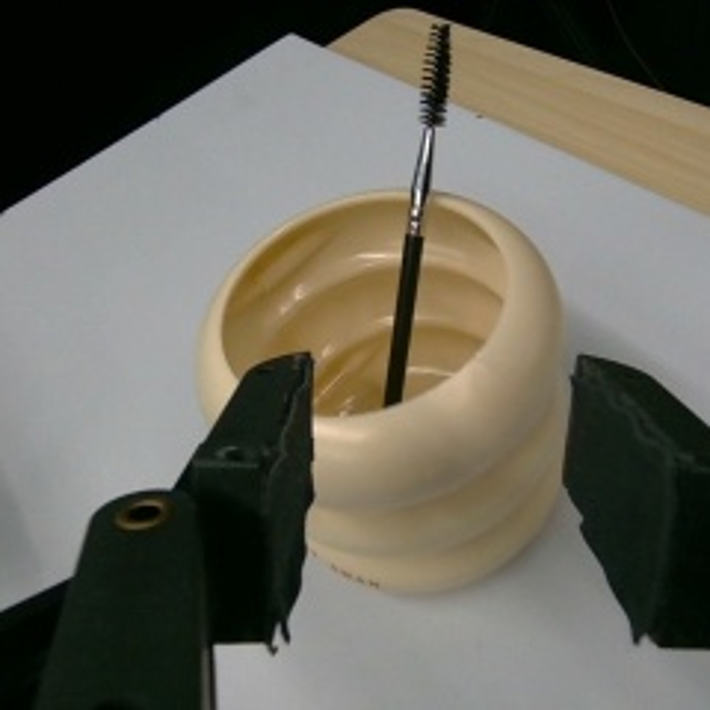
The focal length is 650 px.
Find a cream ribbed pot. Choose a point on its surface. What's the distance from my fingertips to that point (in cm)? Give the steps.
Where the fingertips would meet: pixel (428, 392), depth ≈ 11.2 cm
Cream ribbed pot: pixel (389, 430), depth ≈ 15.0 cm
Forward = object depth − fingertip depth = 15.0 − 11.2 = 3.8 cm
Right of the fingertips ≈ -0.6 cm
Down from the fingertips ≈ 1.1 cm
Total distance = √(forward² + right² + down²) = √(3.8² + (-0.6)² + 1.1²) = 4.0 cm
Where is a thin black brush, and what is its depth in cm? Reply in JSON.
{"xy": [418, 223], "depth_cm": 18.1}
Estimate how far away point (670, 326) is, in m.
0.26
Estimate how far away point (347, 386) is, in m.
0.24
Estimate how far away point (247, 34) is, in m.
0.50
